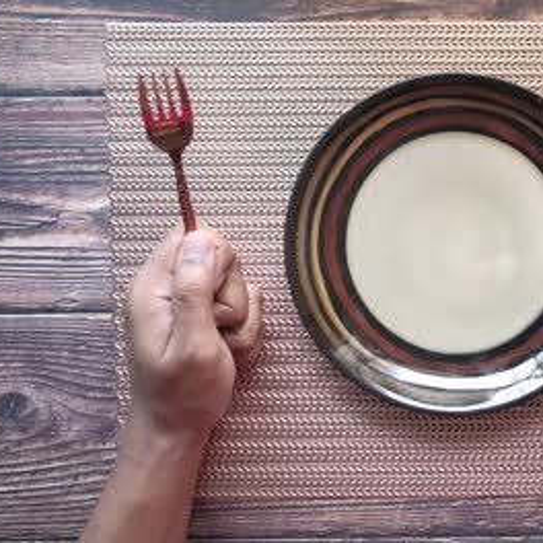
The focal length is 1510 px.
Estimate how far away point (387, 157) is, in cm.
97.4
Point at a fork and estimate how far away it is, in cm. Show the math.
Pixel: (171, 132)
Edge pixels: (155, 75), (190, 231)
Apparent span = √((190 − 155)² + (231 − 75)²) = 160 px
Physical span ≈ 9.4 cm
Distance = focal length × physical span / apparent span = 1510 × 9.4 / 160 = 88.7 cm
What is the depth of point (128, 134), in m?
0.990
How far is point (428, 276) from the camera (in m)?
0.981
